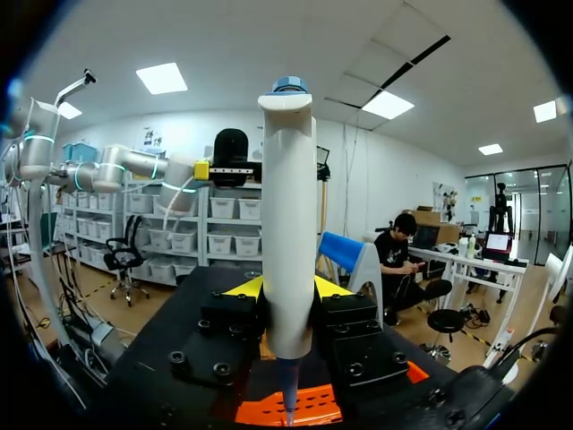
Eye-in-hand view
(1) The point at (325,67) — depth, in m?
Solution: Close to 1.605 m.
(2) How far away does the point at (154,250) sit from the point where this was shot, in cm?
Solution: About 185.5 cm from the camera.
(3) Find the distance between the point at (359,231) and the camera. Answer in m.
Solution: Estimated at 2.948 m.
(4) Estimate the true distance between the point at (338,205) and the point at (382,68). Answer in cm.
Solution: They're about 205.6 cm apart.
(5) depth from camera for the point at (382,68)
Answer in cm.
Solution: About 142.1 cm.
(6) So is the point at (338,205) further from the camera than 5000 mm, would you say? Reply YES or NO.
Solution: NO
